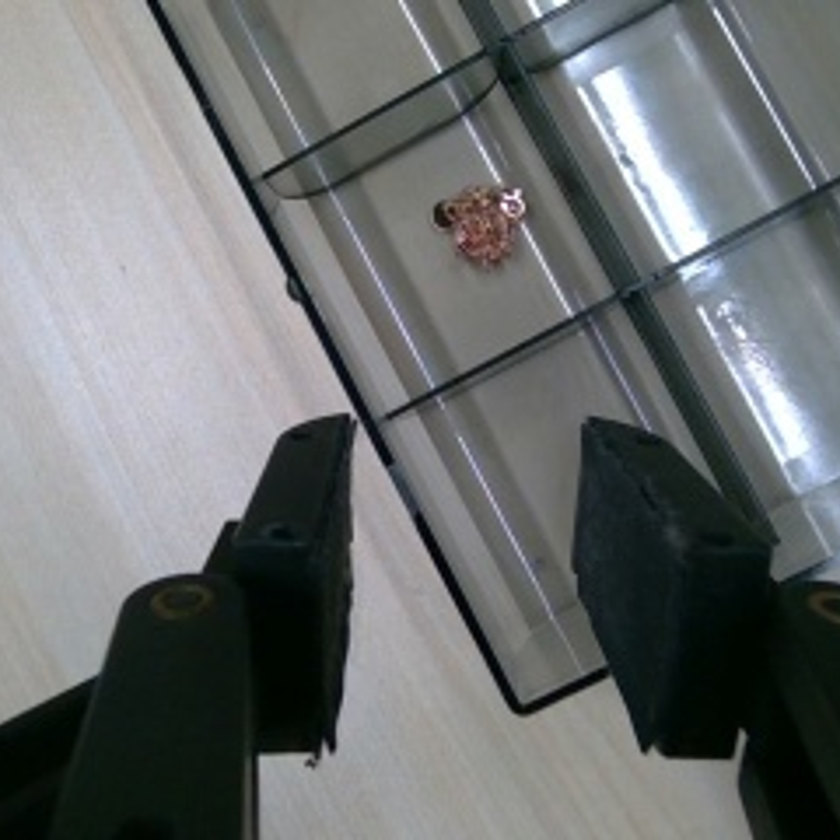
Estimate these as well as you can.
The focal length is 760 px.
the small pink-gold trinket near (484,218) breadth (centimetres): 2
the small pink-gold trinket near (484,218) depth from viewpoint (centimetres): 18
